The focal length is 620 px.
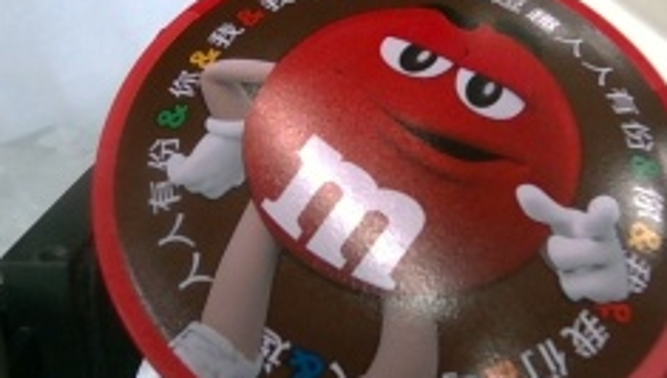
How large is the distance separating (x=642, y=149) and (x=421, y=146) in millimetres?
28

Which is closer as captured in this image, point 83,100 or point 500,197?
point 500,197

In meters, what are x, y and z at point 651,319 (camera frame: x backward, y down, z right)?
(-0.065, 0.014, 0.034)

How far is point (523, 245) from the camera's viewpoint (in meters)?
0.07

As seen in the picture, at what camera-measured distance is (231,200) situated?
70 millimetres

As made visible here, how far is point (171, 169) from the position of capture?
2.84 inches

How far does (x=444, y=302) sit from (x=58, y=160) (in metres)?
0.26

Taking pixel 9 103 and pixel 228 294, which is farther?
pixel 9 103

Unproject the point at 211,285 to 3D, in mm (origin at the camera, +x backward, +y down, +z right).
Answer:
(-66, 10, -13)

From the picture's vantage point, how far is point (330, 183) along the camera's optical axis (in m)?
0.07

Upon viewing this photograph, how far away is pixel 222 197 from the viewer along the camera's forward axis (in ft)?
0.23

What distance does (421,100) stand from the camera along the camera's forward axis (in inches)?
3.02

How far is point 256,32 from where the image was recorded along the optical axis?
82 mm

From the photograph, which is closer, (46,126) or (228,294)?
(228,294)

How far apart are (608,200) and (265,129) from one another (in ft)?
0.14

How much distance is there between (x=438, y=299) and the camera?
6.6 centimetres

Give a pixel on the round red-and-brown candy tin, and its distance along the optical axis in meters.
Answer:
[404,211], 0.070 meters

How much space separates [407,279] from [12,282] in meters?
0.04
